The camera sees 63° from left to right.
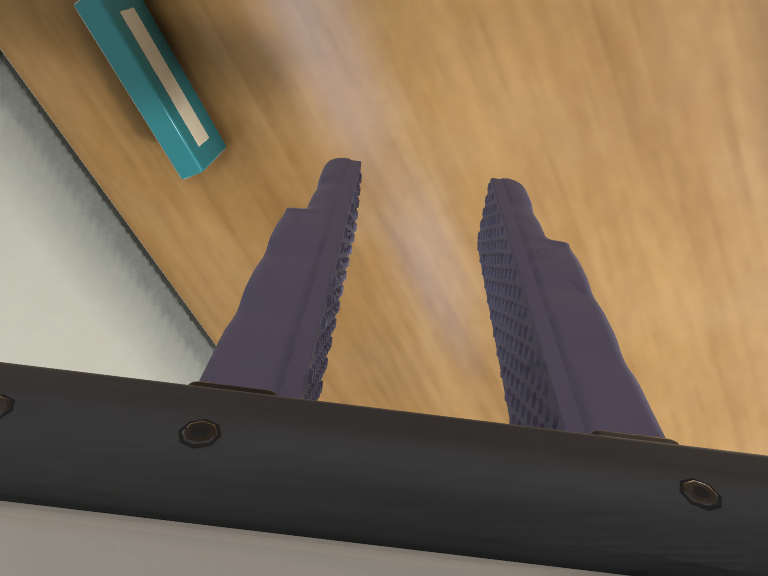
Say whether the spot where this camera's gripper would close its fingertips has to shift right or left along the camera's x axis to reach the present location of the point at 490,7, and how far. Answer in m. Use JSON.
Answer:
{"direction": "right", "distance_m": 0.031}

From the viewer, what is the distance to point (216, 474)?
0.223 feet

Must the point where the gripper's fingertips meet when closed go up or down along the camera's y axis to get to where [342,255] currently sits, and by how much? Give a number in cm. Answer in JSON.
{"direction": "down", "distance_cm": 1.9}

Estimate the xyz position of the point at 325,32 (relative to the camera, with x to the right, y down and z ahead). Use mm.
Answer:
(-25, -109, 270)

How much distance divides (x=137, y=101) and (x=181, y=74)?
0.029m

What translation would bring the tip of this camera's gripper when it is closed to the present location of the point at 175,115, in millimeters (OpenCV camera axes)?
(-101, -46, 63)

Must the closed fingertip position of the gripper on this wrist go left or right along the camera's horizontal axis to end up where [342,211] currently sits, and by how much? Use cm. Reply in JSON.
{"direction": "left", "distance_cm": 2.3}

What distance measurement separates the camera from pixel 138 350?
1.126 feet

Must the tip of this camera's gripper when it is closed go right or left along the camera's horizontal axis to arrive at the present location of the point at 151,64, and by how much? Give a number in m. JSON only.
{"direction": "left", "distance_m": 0.109}

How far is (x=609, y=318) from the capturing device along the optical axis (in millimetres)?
324

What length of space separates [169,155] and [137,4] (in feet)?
0.209

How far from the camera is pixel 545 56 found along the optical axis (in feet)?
0.862

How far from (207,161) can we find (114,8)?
6.9cm

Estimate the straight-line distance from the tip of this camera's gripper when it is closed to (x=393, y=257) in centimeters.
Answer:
11.7

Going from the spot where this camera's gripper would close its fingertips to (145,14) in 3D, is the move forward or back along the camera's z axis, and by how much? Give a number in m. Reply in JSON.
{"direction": "forward", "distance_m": 0.064}

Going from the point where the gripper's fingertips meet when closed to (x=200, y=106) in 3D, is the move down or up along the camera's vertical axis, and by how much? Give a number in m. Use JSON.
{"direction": "up", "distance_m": 0.056}

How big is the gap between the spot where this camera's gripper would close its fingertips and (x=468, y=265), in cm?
11.8

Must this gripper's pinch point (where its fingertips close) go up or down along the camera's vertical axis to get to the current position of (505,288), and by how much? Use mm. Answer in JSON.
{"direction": "down", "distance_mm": 28}

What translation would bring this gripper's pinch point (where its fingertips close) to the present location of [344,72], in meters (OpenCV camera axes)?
(-0.029, -0.067, 0.071)

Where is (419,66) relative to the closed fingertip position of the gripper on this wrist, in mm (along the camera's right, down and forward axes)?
(3, -68, 66)
